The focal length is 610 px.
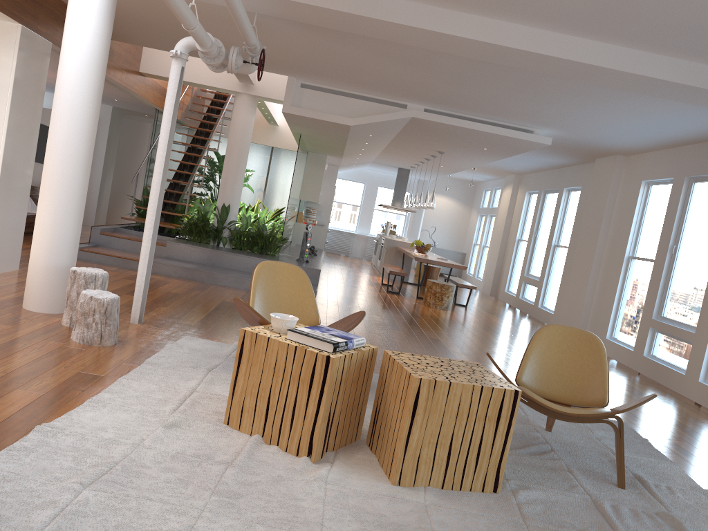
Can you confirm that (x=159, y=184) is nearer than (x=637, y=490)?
No

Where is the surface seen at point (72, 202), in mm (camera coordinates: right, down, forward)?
(-2136, -481, 4659)

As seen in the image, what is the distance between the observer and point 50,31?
5.92m

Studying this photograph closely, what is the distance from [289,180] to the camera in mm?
13123

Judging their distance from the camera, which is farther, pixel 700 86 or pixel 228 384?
pixel 700 86

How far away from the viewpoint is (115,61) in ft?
25.1

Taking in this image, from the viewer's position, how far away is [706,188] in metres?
6.73

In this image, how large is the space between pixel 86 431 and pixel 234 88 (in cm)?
674

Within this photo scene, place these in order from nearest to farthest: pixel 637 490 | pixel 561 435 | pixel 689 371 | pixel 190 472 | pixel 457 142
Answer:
pixel 190 472
pixel 637 490
pixel 561 435
pixel 689 371
pixel 457 142

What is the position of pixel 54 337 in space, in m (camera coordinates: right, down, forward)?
(-2.01, 0.48, 4.11)

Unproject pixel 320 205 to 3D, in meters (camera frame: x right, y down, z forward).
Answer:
(-0.82, -1.47, 15.02)

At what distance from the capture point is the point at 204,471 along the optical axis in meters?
2.58

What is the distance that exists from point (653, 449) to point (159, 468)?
3.32m

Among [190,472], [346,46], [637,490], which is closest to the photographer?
[190,472]

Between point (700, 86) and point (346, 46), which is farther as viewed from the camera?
point (346, 46)

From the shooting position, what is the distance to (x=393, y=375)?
3.03 metres

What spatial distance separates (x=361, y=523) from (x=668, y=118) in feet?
17.7

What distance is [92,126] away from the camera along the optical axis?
467cm

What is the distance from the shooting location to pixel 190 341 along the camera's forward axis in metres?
4.68

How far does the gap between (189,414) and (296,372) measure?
2.24 ft

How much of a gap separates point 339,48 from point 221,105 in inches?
258

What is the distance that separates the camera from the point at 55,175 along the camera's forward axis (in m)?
4.58

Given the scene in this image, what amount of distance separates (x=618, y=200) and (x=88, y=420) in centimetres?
771
